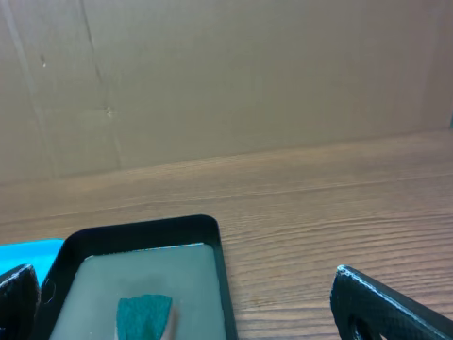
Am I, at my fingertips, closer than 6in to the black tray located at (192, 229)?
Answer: Nope
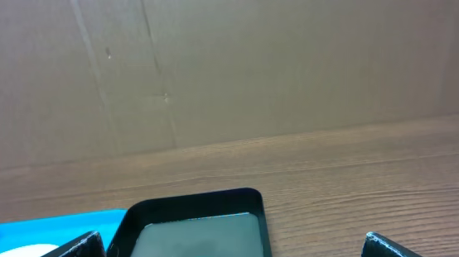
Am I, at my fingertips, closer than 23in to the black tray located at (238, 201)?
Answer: Yep
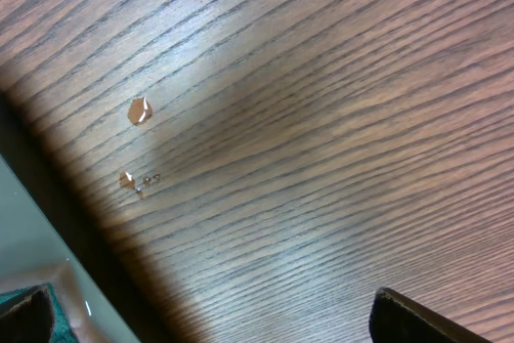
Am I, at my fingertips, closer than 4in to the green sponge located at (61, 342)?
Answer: Nope
